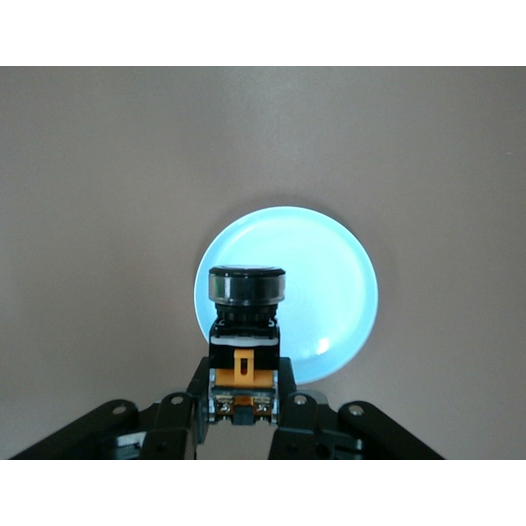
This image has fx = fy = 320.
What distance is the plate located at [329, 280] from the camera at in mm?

It's 330 mm away.

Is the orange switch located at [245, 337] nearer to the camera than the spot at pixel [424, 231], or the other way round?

The orange switch located at [245, 337] is closer to the camera.

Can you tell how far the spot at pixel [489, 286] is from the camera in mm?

Estimated at 331 mm.

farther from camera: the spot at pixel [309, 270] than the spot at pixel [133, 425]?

yes

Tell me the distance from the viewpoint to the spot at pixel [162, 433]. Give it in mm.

Its depth is about 91 mm.

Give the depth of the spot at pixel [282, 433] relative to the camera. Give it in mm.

About 92 mm.

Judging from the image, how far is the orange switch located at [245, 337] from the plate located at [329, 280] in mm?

~209 mm

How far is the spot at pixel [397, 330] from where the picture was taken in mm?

343 mm, roughly.

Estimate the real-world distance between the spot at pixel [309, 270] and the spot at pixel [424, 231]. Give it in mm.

Roughly 125 mm in a straight line.

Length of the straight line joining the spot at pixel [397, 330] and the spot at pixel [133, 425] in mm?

About 300 mm apart.

